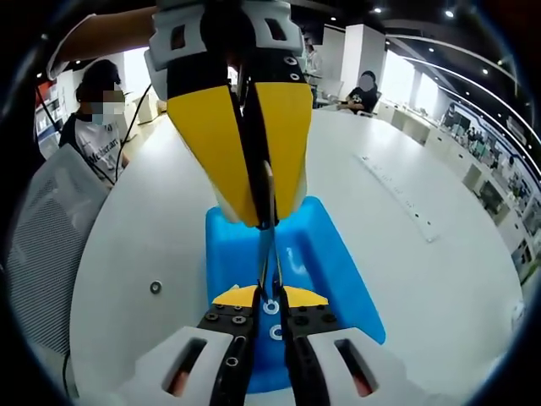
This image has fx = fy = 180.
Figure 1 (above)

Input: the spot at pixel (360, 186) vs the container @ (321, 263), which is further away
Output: Farther: the spot at pixel (360, 186)
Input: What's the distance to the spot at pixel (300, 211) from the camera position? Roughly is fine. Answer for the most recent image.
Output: It's about 203 mm away.
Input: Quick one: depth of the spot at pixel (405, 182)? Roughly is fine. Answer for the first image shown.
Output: Roughly 343 mm from the viewpoint.
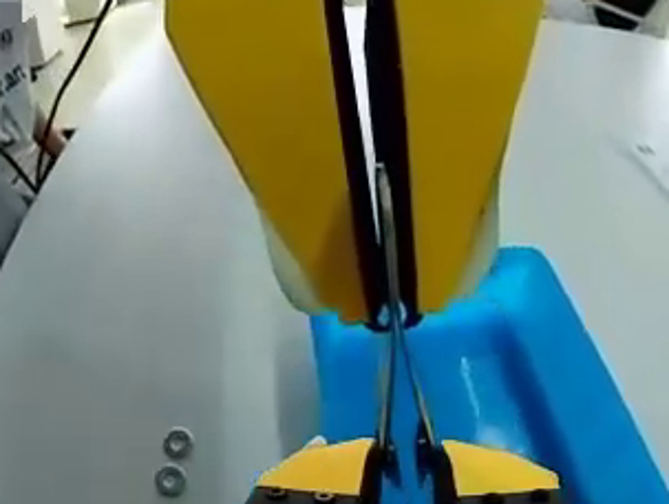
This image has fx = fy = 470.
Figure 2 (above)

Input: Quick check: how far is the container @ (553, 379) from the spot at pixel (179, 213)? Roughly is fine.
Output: Straight line: 274 mm.
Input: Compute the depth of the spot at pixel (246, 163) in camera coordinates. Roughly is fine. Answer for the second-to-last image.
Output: Somewhere near 52 mm.
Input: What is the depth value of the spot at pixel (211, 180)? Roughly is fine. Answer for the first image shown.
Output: Close to 50 mm.
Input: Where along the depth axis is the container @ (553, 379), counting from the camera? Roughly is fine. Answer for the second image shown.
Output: It's roughly 209 mm from the lens.
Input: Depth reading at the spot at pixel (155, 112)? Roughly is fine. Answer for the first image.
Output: Looks like 3228 mm.
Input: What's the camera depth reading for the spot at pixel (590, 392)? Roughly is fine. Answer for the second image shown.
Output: Estimated at 179 mm.
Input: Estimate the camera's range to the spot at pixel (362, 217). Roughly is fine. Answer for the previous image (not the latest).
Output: About 251 mm from the camera.
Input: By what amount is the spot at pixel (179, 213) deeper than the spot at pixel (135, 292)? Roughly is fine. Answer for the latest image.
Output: 57 mm, approximately.
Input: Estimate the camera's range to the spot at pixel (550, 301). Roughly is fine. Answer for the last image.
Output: Its depth is about 212 mm.
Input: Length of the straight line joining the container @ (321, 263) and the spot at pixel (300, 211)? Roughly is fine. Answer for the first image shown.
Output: It's about 63 mm.
